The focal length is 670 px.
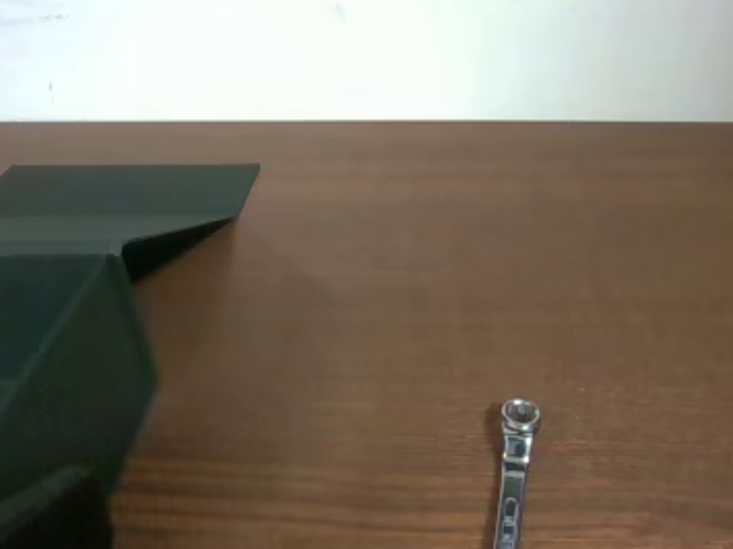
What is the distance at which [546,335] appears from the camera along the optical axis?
36.7cm

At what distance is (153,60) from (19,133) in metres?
0.143

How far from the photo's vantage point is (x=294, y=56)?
59.3cm

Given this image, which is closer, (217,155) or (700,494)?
(700,494)

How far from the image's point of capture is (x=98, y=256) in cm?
29.4

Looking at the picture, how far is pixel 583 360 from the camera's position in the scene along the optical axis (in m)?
0.350

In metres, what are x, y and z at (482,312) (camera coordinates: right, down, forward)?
(0.068, 0.022, 0.386)

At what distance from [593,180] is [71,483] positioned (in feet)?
1.571

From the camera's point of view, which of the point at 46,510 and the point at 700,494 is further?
the point at 700,494

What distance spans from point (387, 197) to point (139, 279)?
183 millimetres

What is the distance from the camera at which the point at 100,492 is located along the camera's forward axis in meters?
0.100

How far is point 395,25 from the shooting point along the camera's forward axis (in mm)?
568

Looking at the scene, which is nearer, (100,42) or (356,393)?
(356,393)

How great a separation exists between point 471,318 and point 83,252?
203mm

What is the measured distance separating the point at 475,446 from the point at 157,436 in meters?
0.149

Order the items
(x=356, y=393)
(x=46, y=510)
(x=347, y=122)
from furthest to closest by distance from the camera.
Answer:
1. (x=347, y=122)
2. (x=356, y=393)
3. (x=46, y=510)

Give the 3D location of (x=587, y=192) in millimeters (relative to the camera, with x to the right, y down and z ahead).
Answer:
(167, -62, 492)

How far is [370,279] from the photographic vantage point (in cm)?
41.9

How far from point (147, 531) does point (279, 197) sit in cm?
28.2

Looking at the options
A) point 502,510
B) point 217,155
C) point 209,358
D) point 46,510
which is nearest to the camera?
point 46,510

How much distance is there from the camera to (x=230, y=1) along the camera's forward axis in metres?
0.569

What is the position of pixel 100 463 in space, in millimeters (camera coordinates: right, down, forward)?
(-110, 79, 291)

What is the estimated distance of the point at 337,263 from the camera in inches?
17.17
